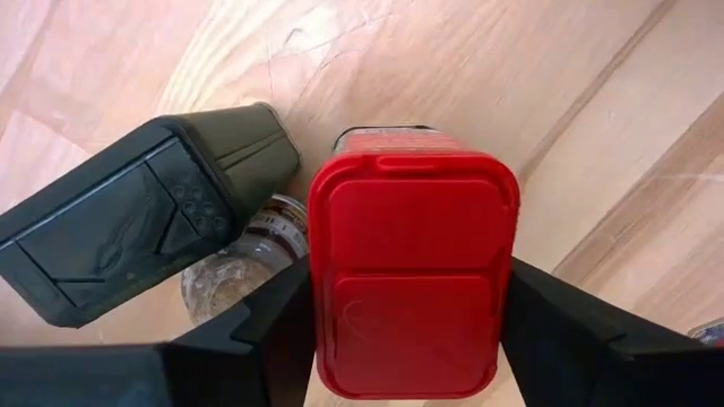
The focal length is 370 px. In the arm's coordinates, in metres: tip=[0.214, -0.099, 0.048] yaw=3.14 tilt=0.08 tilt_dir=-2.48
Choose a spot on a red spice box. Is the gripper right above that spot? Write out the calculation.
Red spice box: pixel (413, 260)
Going straight down, the gripper lands at: (398, 271)
Offset right in the picture ≈ -0.001 m
Offset up in the picture ≈ 0.016 m
Picture right, in the arm's axes = (cos(yaw), sin(yaw)) = (cos(3.14), sin(3.14)) = (-1.000, 0.002)
Picture up, in the arm's axes = (-sin(yaw), cos(yaw)) = (-0.002, -1.000)
Move = offset right * picture right + offset up * picture up = -0.001 * (-1.000, 0.002) + 0.016 * (-0.002, -1.000) = (0.001, -0.016) m
Goal = tip + move = (0.214, -0.099) + (0.001, -0.016) = (0.215, -0.115) m
Distance to move = sqrt(0.001^2 + (-0.016)^2) = 0.016 m
Lined up (within 0.02 m)? 0.016 < 0.02, so yes
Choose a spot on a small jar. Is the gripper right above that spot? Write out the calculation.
Small jar: pixel (255, 254)
Going straight down, the gripper lands at: (398, 271)
Offset right in the picture ≈ -0.044 m
Offset up in the picture ≈ 0.004 m
Picture right, in the arm's axes = (cos(yaw), sin(yaw)) = (cos(3.14), sin(3.14)) = (-1.000, 0.002)
Picture up, in the arm's axes = (-sin(yaw), cos(yaw)) = (-0.002, -1.000)
Move = offset right * picture right + offset up * picture up = -0.044 * (-1.000, 0.002) + 0.004 * (-0.002, -1.000) = (0.044, -0.004) m
Goal = tip + move = (0.214, -0.099) + (0.044, -0.004) = (0.258, -0.103) m
Distance to move = sqrt(0.044^2 + (-0.004)^2) = 0.044 m
Lined up (within 0.02 m)? 0.044 >= 0.02, so no
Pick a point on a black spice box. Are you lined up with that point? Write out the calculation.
Black spice box: pixel (135, 215)
Going straight down, the gripper lands at: (398, 271)
Offset right in the picture ≈ -0.061 m
Offset up in the picture ≈ 0.027 m
Picture right, in the arm's axes = (cos(yaw), sin(yaw)) = (cos(3.14), sin(3.14)) = (-1.000, 0.002)
Picture up, in the arm's axes = (-sin(yaw), cos(yaw)) = (-0.002, -1.000)
Move = offset right * picture right + offset up * picture up = -0.061 * (-1.000, 0.002) + 0.027 * (-0.002, -1.000) = (0.061, -0.027) m
Goal = tip + move = (0.214, -0.099) + (0.061, -0.027) = (0.275, -0.126) m
Distance to move = sqrt(0.061^2 + (-0.027)^2) = 0.067 m
Lined up (within 0.02 m)? 0.067 >= 0.02, so no
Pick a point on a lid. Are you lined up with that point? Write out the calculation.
Lid: pixel (322, 317)
Going straight down, the gripper lands at: (398, 271)
Offset right in the picture ≈ -0.022 m
Offset up in the picture ≈ 0.001 m
Picture right, in the arm's axes = (cos(yaw), sin(yaw)) = (cos(3.14), sin(3.14)) = (-1.000, 0.002)
Picture up, in the arm's axes = (-sin(yaw), cos(yaw)) = (-0.002, -1.000)
Move = offset right * picture right + offset up * picture up = -0.022 * (-1.000, 0.002) + 0.001 * (-0.002, -1.000) = (0.022, -0.001) m
Goal = tip + move = (0.214, -0.099) + (0.022, -0.001) = (0.236, -0.100) m
Distance to move = sqrt(0.022^2 + (-0.001)^2) = 0.022 m
Lined up (within 0.02 m)? 0.022 >= 0.02, so no
